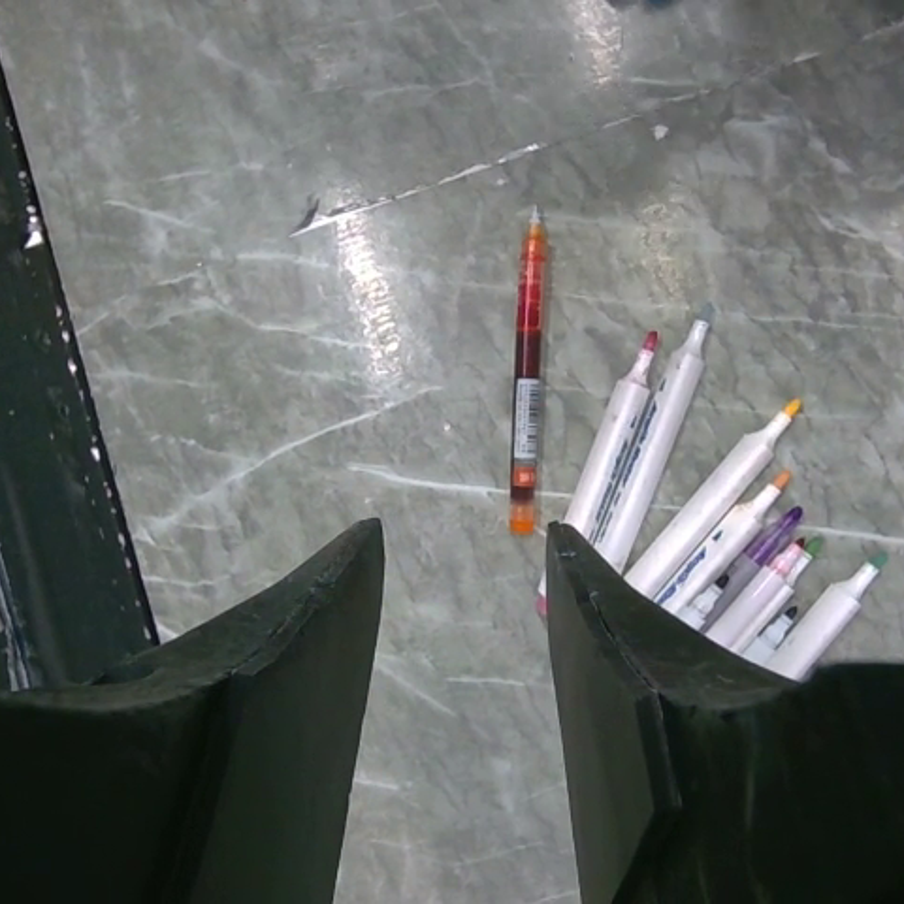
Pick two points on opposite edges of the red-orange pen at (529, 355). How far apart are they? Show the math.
Actual size ≈ 12.3 cm
Opposite edges: (521, 535), (536, 206)
Apparent size = √((536 - 521)² + (535 - 206)²) = 329 px
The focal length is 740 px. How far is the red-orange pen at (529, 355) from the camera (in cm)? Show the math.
Distance from the camera = focal length · actual size / apparent size = 740 · 12.3 / 329 = 27.7 cm
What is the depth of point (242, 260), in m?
0.30
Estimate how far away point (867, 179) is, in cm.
26.2
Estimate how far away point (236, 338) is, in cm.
30.3
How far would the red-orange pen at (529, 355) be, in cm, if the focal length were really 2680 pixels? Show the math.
Distance from the camera = focal length · actual size / apparent size = 2680 · 12.3 / 329 = 100.2 cm
